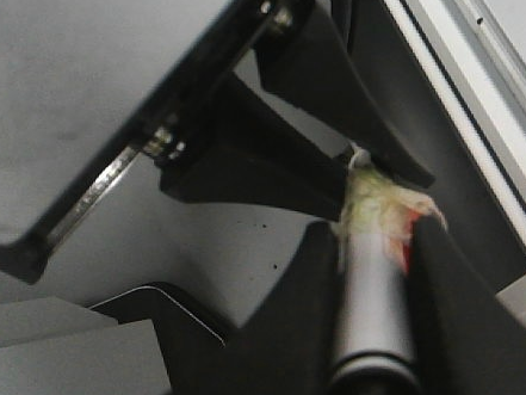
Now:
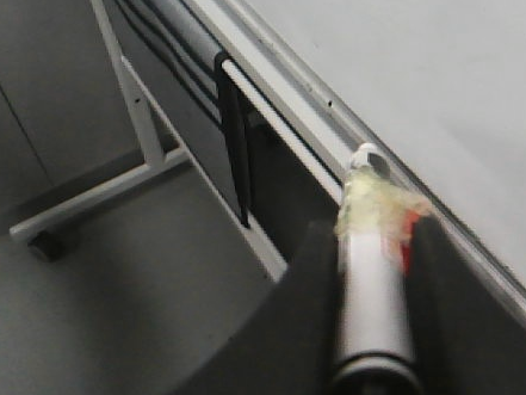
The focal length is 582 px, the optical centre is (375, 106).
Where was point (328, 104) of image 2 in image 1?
[477, 21]
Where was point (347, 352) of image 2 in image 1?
on the gripper
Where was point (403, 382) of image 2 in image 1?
on the gripper
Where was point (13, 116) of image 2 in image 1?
out of view
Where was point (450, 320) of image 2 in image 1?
on the gripper
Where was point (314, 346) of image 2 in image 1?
on the gripper
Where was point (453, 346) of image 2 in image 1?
on the gripper
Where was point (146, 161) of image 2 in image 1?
out of view
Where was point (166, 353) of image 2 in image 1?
hidden
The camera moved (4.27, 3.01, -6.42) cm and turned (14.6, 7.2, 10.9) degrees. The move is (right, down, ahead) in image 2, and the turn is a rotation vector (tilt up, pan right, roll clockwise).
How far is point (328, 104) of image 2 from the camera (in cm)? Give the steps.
In image 1: (477, 21)
Lens distortion: small
With the camera's turn undone = (477, 21) rotated by (-14.6, -7.2, -10.9) degrees = (399, 159)
Shift in x = 399 - 328 = 71 px
Pixels from centre = 399 - 375 = 24 px
Depth = (focal length * move right - pixels from centre * move ahead) / shift = (582 * 4.27 - 24 * (-6.42)) / 71 = (2485.14 - (-154.08)) / 71 = 2639.22 / 71 = 37.2 cm
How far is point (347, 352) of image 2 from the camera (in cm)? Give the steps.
In image 1: it moves with the camera, so can't triangulate
Estimated depth: about 8.1 cm
